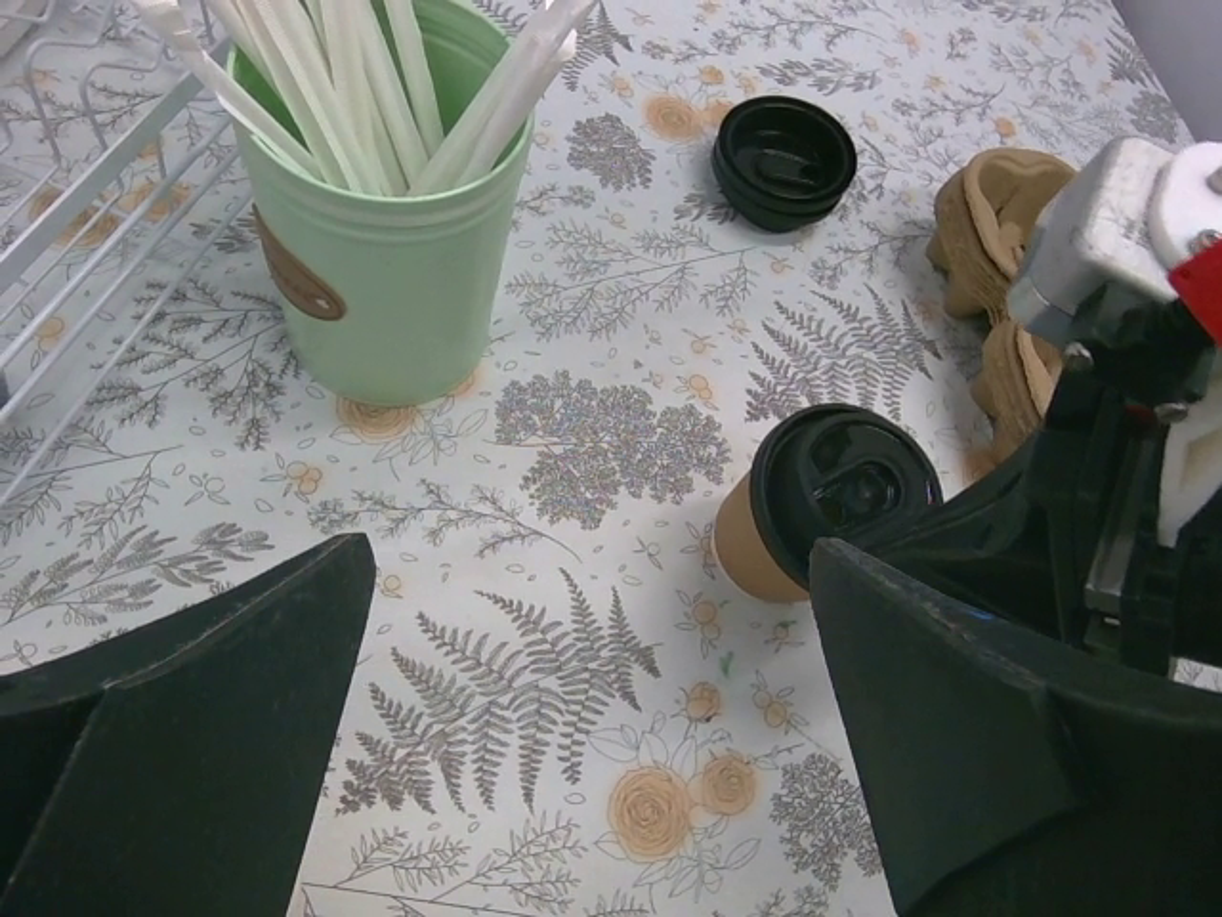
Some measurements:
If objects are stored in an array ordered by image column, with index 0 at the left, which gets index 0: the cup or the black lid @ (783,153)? the cup
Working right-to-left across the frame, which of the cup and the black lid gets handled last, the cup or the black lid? the cup
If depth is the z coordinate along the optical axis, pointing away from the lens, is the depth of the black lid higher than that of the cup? yes
